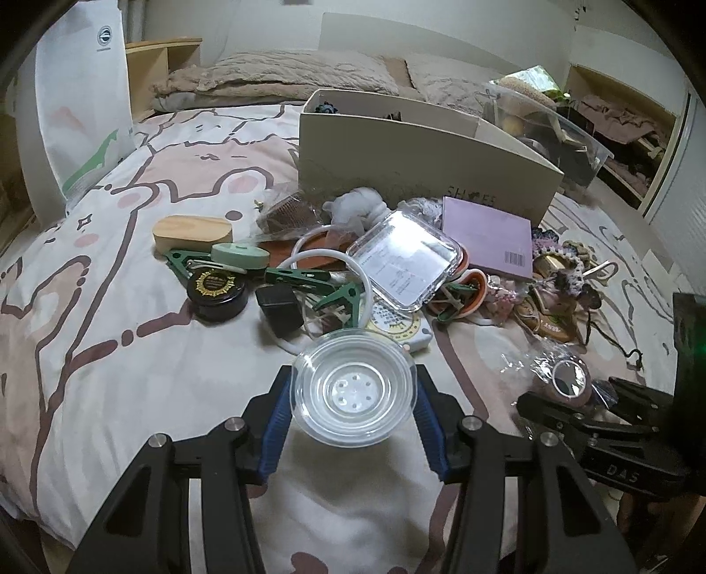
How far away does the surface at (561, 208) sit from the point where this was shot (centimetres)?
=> I'd estimate 45.4 cm.
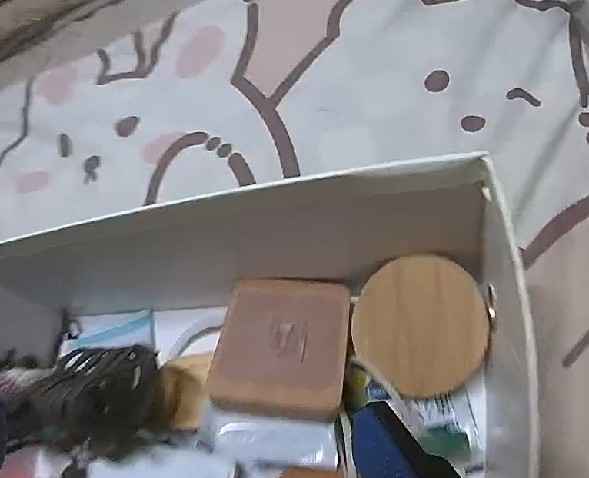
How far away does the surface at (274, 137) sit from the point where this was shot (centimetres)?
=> I'd estimate 33.8 cm.
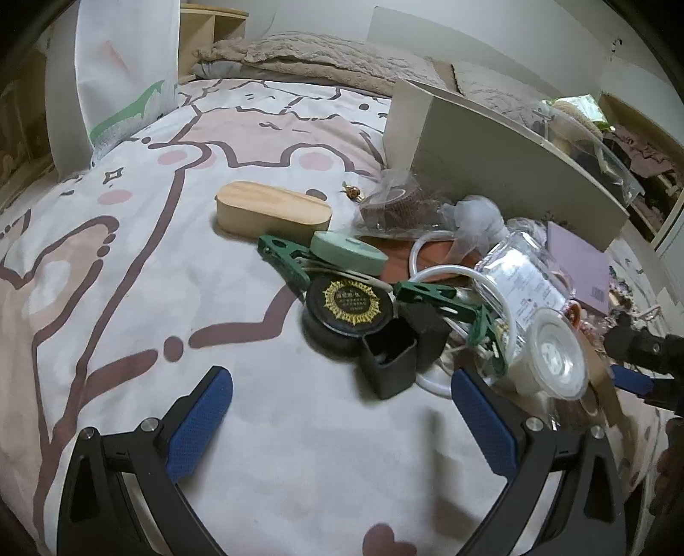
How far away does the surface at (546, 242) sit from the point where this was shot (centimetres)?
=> I'd estimate 18.0 cm.
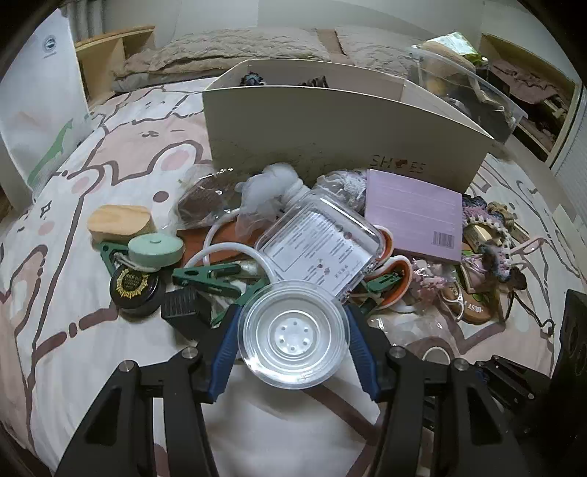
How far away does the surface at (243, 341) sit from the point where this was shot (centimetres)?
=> I'd estimate 10.4 cm.
